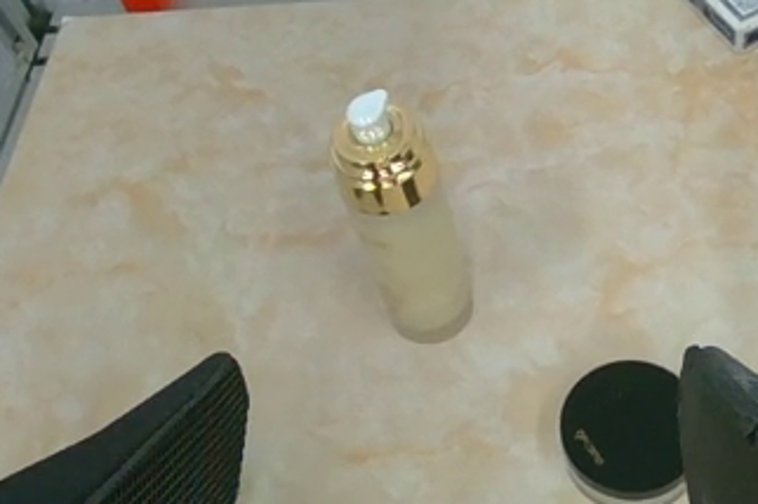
Rotate the picture so its left edge becomes the top. Is the gold-capped bottle @ (384, 163) now above or below the black round compact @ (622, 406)?
=> above
Which is horizontally closer to the right edge of the image, the gold-capped bottle @ (384, 163) or the black round compact?
=> the black round compact
Moving your eyes upward from the bottom of the picture, which do you hit first: the black round compact or the gold-capped bottle @ (384, 163)?
=> the black round compact
